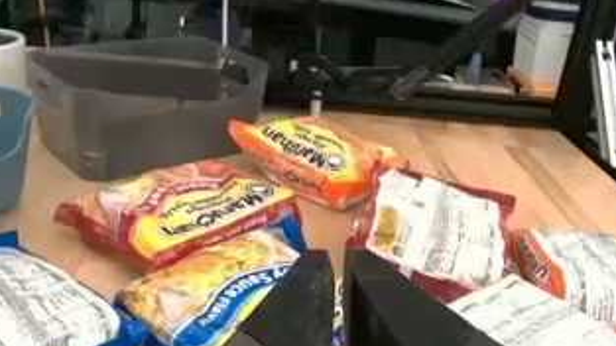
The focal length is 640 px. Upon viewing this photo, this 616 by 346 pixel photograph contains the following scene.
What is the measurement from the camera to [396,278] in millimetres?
93

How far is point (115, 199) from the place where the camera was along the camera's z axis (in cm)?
41.7

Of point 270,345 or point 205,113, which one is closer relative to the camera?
point 270,345

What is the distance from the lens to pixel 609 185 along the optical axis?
2.123 feet

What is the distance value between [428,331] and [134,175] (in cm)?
49.7

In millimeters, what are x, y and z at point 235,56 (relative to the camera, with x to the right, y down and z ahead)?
(-77, -123, 662)

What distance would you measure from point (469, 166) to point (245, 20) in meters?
0.293

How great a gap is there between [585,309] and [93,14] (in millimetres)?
3307

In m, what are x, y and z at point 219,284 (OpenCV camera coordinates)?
(-0.050, 0.062, 0.357)

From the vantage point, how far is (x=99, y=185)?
520mm

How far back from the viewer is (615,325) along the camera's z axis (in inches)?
14.62

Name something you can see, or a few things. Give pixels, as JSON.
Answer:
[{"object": "orange packet", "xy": [309, 156]}]

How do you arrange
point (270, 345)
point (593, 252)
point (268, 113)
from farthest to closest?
point (268, 113) → point (593, 252) → point (270, 345)

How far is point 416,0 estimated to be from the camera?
3.852 ft

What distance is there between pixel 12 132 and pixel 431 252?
32.0 centimetres

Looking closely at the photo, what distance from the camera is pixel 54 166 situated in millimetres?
544

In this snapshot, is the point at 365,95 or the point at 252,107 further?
the point at 365,95

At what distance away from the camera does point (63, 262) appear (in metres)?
0.413
